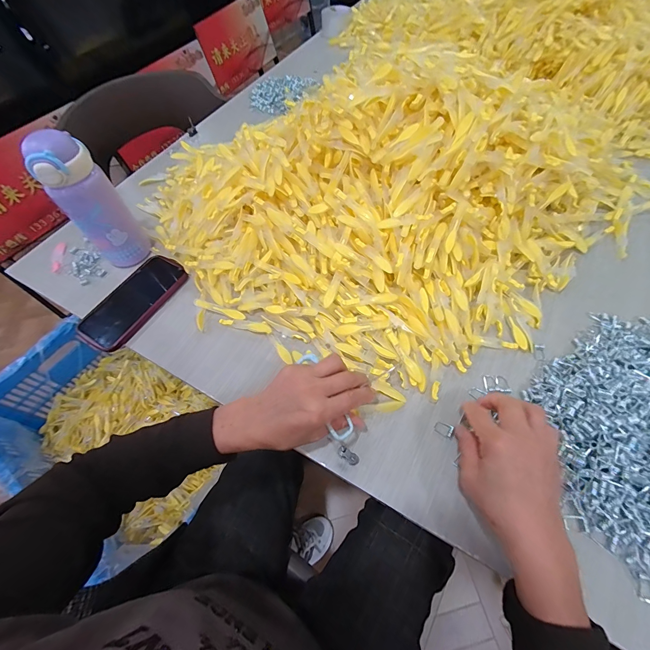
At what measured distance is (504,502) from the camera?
27.3cm

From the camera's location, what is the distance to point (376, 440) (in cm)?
38.3

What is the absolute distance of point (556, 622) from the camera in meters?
0.230

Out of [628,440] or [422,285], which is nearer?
[628,440]

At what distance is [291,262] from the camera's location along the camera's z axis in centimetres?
48.4

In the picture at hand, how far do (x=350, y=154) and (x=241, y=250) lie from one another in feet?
0.716

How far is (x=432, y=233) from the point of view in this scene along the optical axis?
46.9 cm

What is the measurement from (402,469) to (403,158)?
1.352 ft

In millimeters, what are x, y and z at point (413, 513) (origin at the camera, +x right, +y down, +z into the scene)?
(94, 200, 345)

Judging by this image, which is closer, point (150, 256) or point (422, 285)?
point (422, 285)

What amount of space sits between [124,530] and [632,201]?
1.243m

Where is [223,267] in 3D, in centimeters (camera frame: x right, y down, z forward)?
(-15.6, -8.9, 50.3)

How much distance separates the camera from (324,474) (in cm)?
101.5

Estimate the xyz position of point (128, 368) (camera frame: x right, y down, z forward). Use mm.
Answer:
(-600, 134, 991)

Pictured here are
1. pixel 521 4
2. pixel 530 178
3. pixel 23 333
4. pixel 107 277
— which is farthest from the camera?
pixel 23 333

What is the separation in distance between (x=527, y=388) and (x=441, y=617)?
2.781ft

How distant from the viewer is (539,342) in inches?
17.23

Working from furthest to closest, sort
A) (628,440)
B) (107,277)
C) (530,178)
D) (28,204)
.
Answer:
(28,204)
(107,277)
(530,178)
(628,440)

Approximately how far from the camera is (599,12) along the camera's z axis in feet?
2.228

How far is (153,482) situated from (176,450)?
44 mm

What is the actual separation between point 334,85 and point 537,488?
0.592 m

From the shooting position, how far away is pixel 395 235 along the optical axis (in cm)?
46.5

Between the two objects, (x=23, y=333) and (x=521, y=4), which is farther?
(x=23, y=333)
